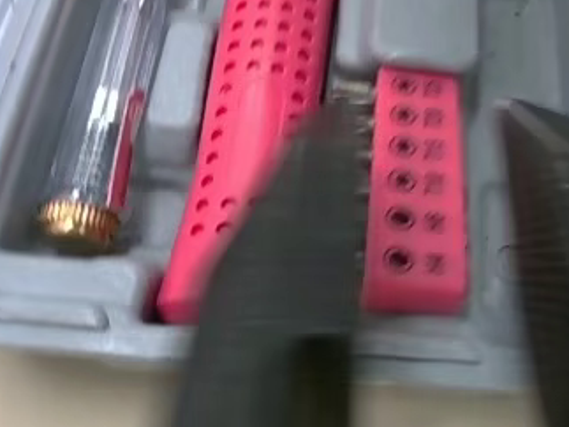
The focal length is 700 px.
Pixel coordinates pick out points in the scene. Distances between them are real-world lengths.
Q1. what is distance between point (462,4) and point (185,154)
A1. 2.4in.

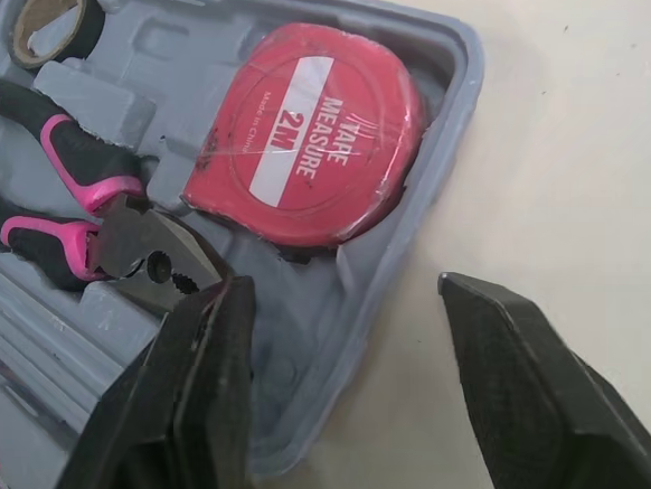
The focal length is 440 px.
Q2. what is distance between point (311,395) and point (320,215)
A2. 1.6in.

